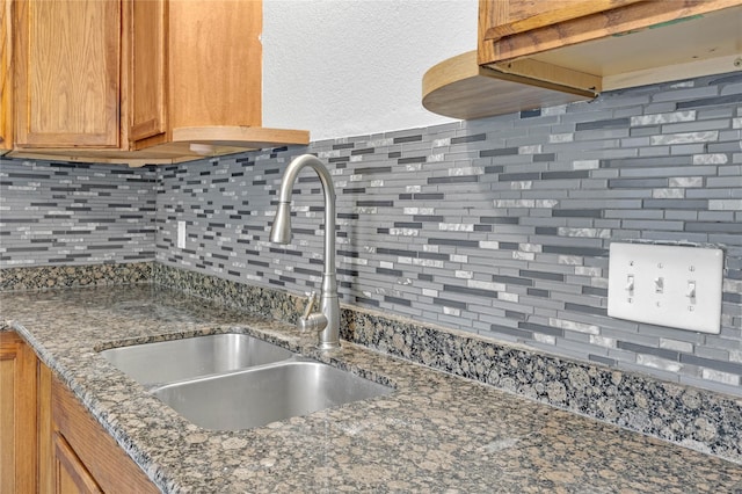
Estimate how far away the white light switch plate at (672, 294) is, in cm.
82.3
